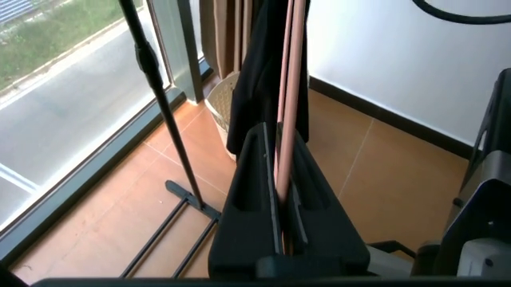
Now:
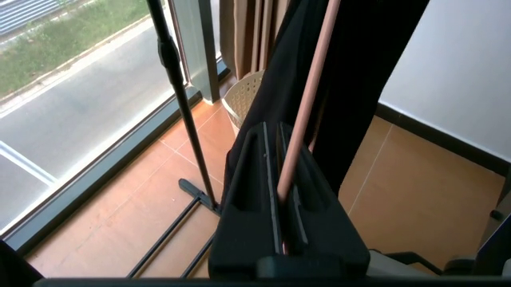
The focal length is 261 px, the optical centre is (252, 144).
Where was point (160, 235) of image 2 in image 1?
[149, 237]
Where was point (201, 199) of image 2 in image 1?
[189, 200]
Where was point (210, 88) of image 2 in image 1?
[193, 88]
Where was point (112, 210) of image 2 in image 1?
[99, 214]
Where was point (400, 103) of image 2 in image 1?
[378, 96]
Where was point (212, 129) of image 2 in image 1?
[198, 129]
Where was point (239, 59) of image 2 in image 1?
[222, 58]
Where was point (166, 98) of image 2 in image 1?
[150, 100]
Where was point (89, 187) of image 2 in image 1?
[74, 193]
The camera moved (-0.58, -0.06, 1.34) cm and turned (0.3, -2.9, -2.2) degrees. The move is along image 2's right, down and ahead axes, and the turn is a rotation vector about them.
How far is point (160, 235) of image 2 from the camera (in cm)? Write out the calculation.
Same point in image 1: (149, 237)
Lens distortion: small
With the camera's turn undone = (149, 237) rotated by (-0.3, 2.9, 2.2) degrees = (160, 233)
Parallax in y = 233 - 235 = -2 px, too small to triangulate
Estimated depth: about 105.6 cm
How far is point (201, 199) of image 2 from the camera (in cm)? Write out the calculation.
Same point in image 1: (189, 200)
Lens distortion: small
With the camera's turn undone = (189, 200) rotated by (-0.3, 2.9, 2.2) degrees = (201, 199)
Parallax in x = 201 - 201 = 0 px, too small to triangulate
Estimated depth: about 112.3 cm
